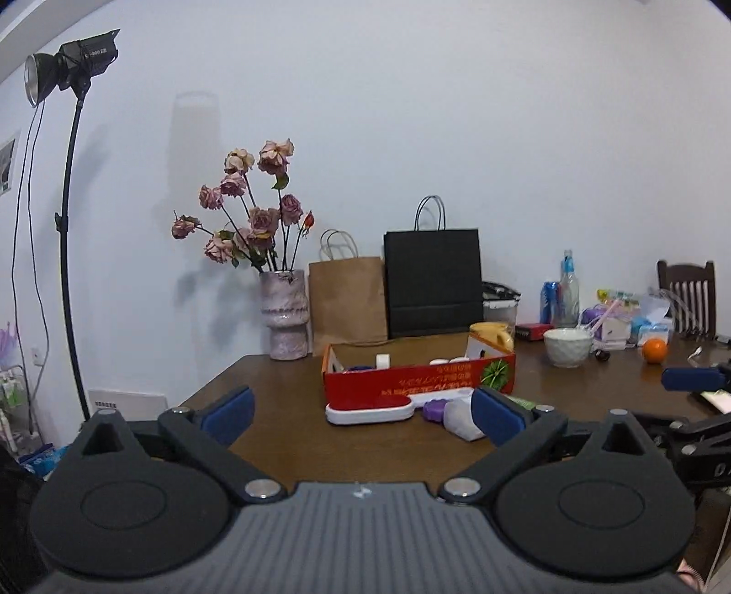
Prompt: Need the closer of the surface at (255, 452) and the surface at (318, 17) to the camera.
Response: the surface at (255, 452)

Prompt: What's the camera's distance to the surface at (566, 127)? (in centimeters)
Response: 93.1 centimeters

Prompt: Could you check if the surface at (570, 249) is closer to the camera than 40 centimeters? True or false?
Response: false

